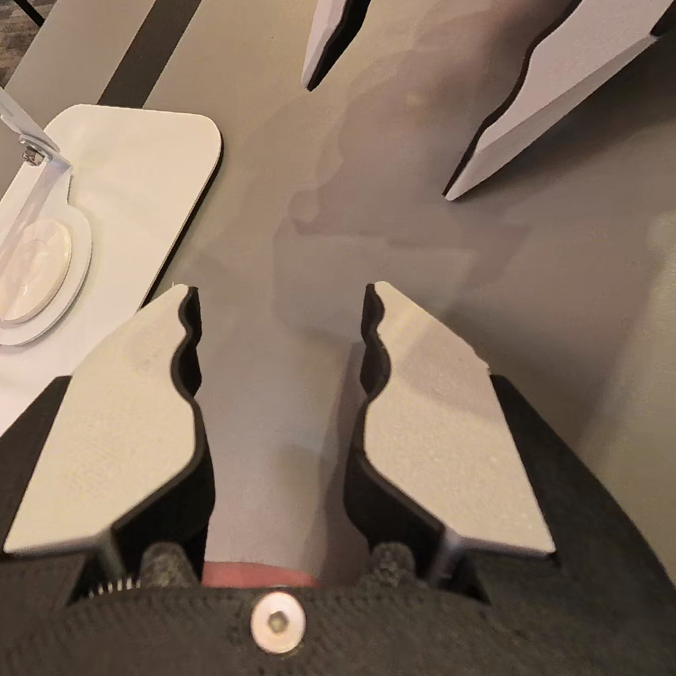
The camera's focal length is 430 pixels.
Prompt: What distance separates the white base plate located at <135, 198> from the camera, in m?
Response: approx. 0.22 meters

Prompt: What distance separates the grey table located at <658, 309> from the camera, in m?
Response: approx. 0.14 meters

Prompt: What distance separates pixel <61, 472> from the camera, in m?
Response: approx. 0.07 meters

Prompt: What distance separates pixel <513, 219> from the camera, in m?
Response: approx. 0.16 meters

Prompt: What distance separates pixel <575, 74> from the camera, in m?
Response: approx. 0.12 meters

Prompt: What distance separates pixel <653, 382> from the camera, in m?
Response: approx. 0.13 meters

